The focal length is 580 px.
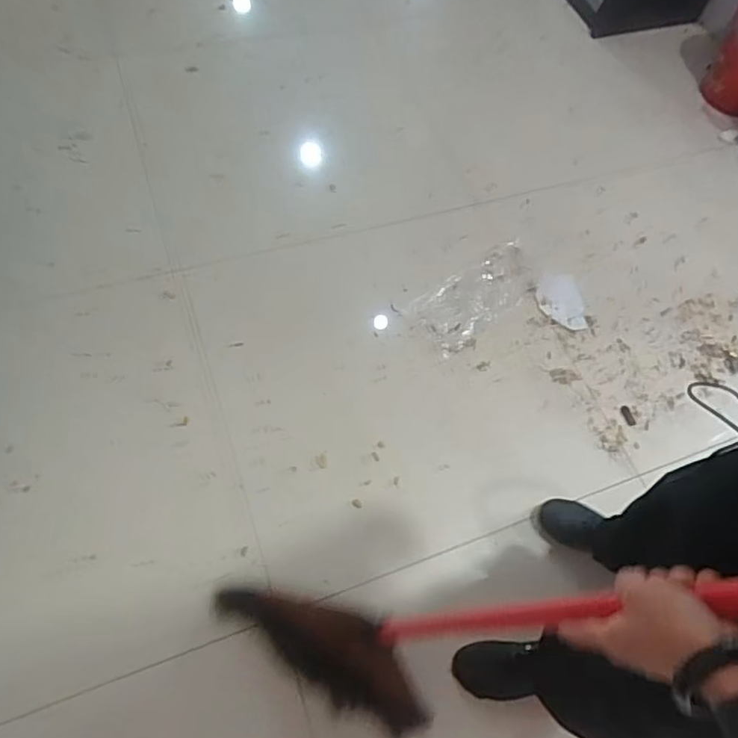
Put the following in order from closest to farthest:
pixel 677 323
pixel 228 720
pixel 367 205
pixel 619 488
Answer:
pixel 228 720, pixel 619 488, pixel 677 323, pixel 367 205

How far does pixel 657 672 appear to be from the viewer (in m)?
0.37

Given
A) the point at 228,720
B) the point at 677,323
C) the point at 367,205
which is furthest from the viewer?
the point at 367,205

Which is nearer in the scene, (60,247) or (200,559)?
(200,559)

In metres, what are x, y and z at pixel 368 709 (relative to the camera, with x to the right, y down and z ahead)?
(0.000, 0.602, 1.028)

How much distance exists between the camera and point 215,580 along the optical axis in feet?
3.59

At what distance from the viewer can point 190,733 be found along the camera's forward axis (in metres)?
1.00

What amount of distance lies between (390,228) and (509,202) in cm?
37.7

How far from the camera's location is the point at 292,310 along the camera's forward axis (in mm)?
1391

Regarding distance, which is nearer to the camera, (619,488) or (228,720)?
(228,720)

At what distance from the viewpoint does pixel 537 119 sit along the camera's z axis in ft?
5.87

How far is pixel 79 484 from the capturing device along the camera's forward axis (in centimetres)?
114.4

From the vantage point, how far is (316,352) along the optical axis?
52.79 inches

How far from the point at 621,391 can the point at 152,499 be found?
42.12 inches

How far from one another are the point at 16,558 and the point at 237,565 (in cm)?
40.2

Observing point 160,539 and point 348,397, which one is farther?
point 348,397

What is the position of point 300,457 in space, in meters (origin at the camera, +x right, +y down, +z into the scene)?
(-0.143, 0.185, 1.213)

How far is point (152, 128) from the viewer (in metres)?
1.70

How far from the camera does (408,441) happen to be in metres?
1.25

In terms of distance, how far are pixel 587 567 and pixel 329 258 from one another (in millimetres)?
912

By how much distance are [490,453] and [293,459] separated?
0.43m

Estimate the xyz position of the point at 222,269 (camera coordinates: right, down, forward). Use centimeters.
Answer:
(-35.1, -24.0, 138.8)

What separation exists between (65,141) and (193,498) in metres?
1.13
